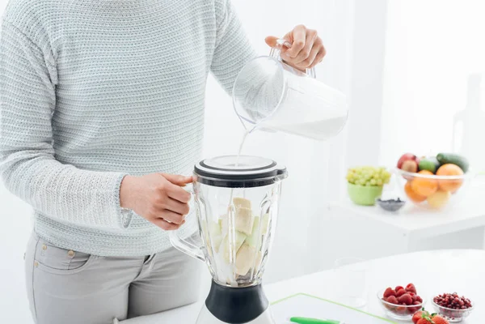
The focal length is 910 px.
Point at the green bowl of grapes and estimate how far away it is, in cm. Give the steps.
Location: (366, 184)
Edges: (348, 196), (386, 170)
Size in pixels = sqrt((386 - 348)^2 + (196 - 170)^2) = 46 px
True size: about 14.6 cm
Distance = focal length * true size / size in pixels = 910 * 14.6 / 46 = 288.8 cm
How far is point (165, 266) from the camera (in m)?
2.104
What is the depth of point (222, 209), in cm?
174.7
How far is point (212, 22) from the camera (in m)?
2.116
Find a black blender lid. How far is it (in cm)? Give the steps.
Location: (238, 172)
Edges: (194, 171), (287, 172)
Size in pixels = sqrt((287 - 194)^2 + (172 - 171)^2) = 93 px
True size: about 17.1 cm
Distance = focal length * true size / size in pixels = 910 * 17.1 / 93 = 167.3 cm
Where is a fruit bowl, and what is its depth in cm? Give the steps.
Location: (432, 188)
Edges: (398, 185), (464, 191)
Size in pixels = sqrt((464 - 398)^2 + (191 - 185)^2) = 66 px
True size: about 20.5 cm
Distance = focal length * true size / size in pixels = 910 * 20.5 / 66 = 282.7 cm
